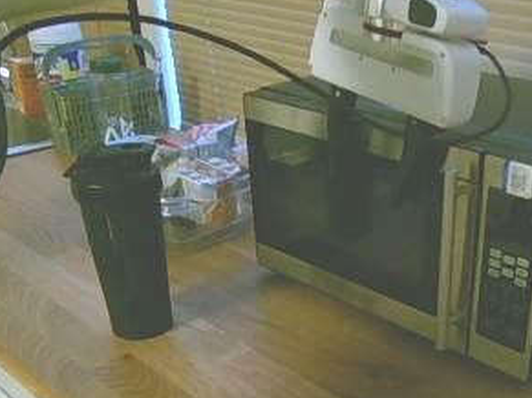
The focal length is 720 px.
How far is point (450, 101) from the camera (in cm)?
62.9
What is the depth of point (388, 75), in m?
0.68
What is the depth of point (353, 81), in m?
0.71
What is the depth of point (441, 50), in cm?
61.7
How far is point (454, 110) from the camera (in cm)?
63.5
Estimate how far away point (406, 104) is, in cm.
67.0
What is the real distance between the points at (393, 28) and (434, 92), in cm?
7.2
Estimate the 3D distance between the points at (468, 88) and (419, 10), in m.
0.08
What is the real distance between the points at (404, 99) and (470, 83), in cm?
6.6
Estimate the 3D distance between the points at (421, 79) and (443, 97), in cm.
3.2
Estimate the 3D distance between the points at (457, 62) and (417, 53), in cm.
4.9
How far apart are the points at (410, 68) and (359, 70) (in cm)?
6.9
